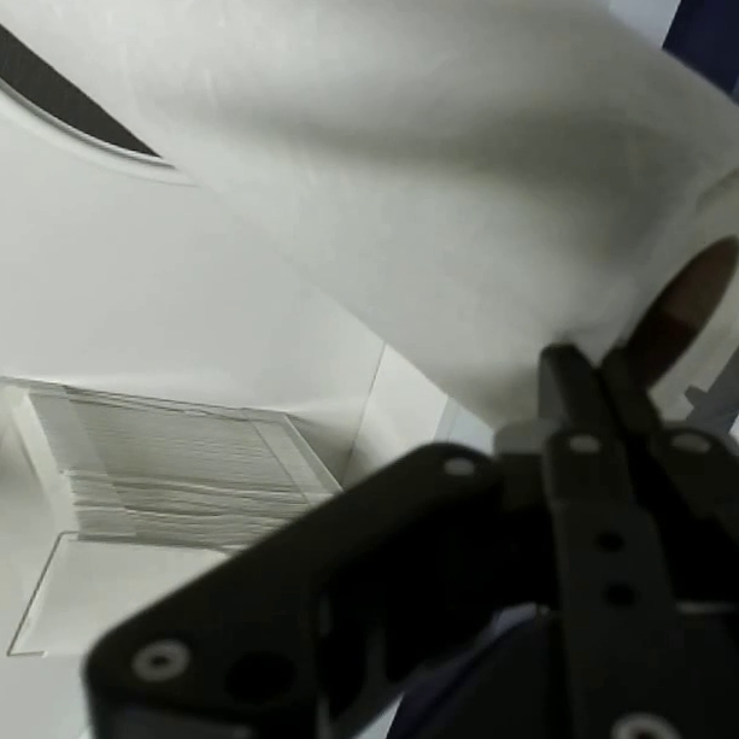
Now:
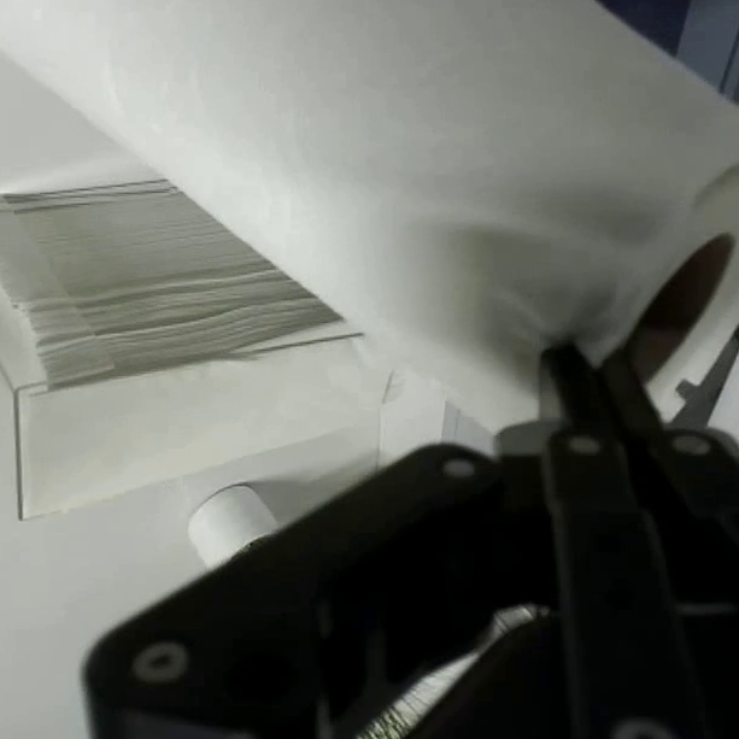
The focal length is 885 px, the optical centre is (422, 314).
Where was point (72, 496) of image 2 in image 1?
[59, 643]
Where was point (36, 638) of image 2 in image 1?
out of view
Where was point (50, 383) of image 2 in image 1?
[81, 535]
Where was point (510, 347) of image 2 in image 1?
moved
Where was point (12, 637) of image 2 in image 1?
out of view
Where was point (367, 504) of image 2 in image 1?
on the gripper
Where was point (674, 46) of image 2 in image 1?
hidden
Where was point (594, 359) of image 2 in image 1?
on the gripper
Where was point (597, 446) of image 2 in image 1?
on the gripper
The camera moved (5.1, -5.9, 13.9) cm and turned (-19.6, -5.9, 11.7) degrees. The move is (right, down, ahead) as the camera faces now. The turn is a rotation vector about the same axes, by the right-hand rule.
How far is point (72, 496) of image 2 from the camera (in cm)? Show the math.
Same point in image 1: (59, 643)
Lens distortion: small
Without the rotation = (59, 643) rotated by (19.6, 5.9, -11.7) degrees = (220, 373)
Disparity in x = 220 - 72 = 148 px
Pixels from centre = 220 - 422 = -202 px
Depth = (focal length * move right - pixels from centre * move ahead) / disparity = (885 * 5.1 - (-202) * 13.9) / 148 = (4513.5 - (-2807.8)) / 148 = 7321.3 / 148 = 49.5 cm
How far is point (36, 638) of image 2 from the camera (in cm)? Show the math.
Same point in image 1: out of view, so can't triangulate
Depth by eye ~ 86.5 cm
